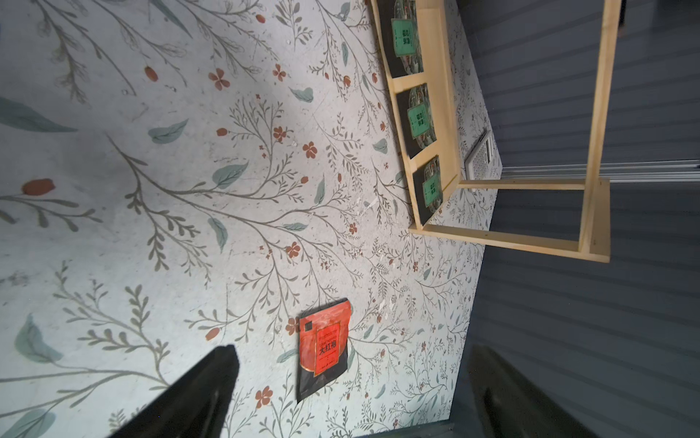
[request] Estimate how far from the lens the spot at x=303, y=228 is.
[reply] 25.2cm
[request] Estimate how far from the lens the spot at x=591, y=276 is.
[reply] 61.5cm
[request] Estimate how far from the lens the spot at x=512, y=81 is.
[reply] 58.3cm
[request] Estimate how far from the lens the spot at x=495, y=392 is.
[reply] 7.8cm
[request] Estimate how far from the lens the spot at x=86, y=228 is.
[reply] 14.2cm
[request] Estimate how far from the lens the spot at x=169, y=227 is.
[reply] 17.1cm
